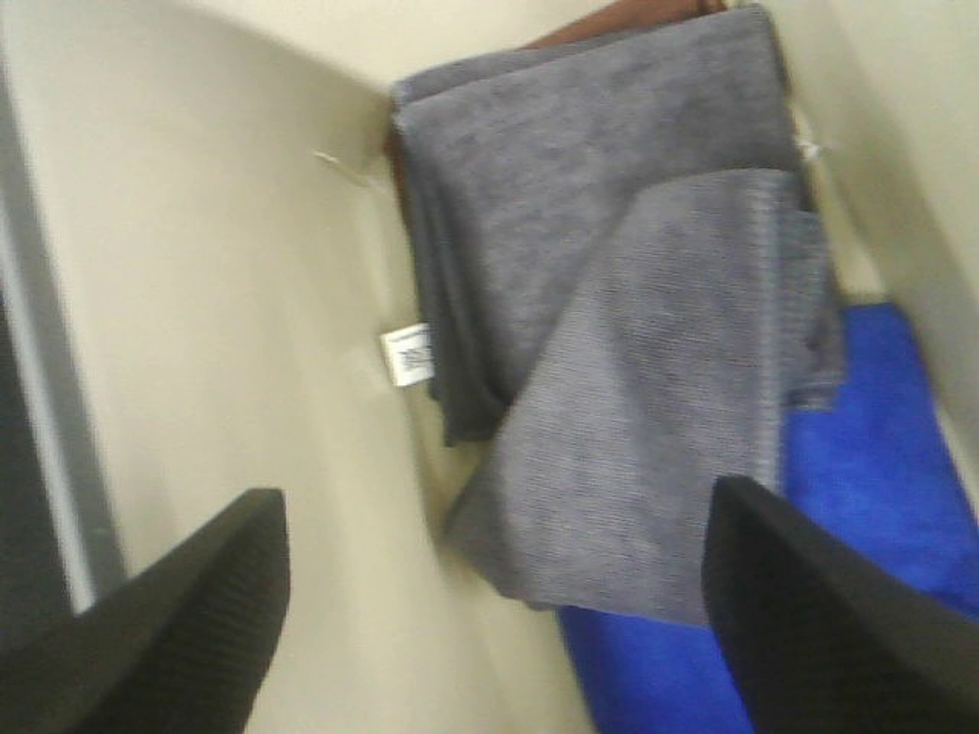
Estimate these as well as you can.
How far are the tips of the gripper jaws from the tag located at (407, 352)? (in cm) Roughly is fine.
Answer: 25 cm
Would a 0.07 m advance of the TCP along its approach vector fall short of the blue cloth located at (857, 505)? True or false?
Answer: true
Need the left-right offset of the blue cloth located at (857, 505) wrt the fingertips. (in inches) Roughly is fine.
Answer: right: 6 in
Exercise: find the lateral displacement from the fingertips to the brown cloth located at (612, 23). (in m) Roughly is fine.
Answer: right: 0.06 m
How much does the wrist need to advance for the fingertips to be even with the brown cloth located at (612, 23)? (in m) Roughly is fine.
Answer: 0.28 m
